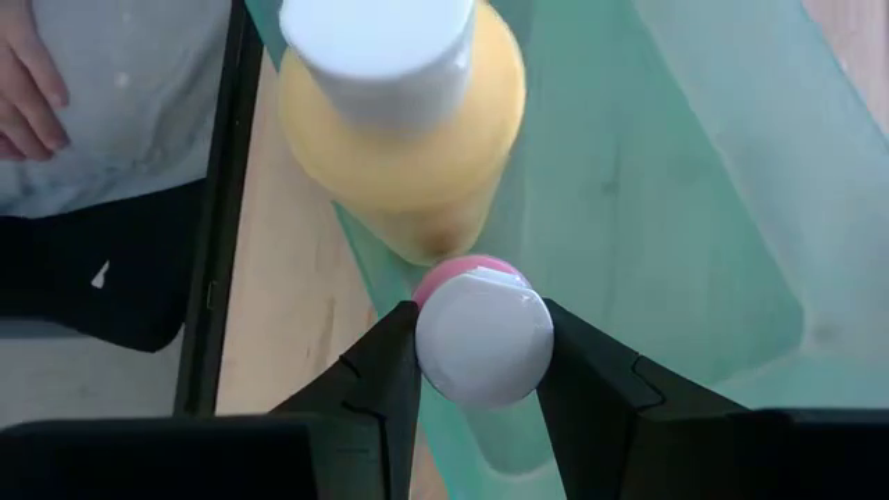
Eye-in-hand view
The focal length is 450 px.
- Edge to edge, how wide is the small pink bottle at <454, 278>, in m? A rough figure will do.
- That'd be about 0.03 meters.
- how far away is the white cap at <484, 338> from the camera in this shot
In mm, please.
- Depth: 88 millimeters.
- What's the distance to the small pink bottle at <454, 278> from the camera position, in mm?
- That's 91 millimeters.
